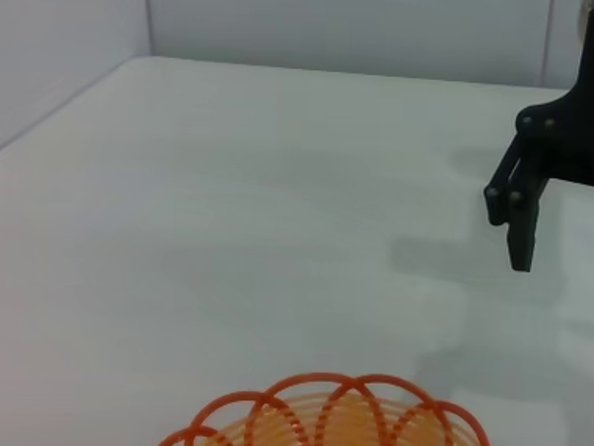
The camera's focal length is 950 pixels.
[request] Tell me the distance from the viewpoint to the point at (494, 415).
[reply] about 0.469 m
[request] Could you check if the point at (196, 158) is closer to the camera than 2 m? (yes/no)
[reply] yes
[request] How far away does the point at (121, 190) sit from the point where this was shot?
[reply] about 0.698 m
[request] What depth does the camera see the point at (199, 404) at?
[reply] about 0.485 m
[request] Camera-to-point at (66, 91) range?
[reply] about 0.832 m
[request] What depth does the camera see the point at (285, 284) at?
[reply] about 0.582 m
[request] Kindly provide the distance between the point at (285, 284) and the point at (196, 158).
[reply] about 0.200 m
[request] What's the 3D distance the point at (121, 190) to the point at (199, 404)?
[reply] about 0.254 m
